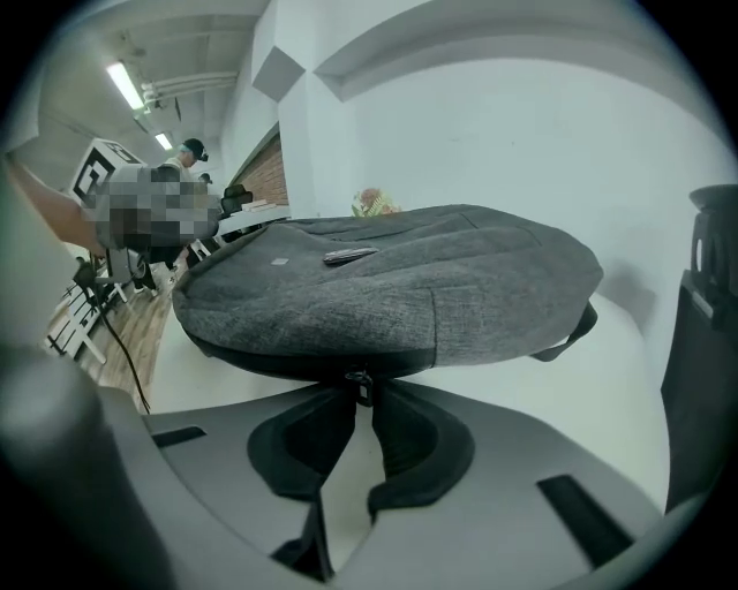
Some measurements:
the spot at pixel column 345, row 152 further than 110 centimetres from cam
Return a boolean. false
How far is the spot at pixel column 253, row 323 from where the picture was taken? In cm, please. 9.8 centimetres
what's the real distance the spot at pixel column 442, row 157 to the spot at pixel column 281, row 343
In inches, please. 27.3 inches
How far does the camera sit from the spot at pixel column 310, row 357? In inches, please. 3.6 inches
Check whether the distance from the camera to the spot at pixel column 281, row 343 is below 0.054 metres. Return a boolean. false
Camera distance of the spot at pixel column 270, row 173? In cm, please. 151.7 centimetres
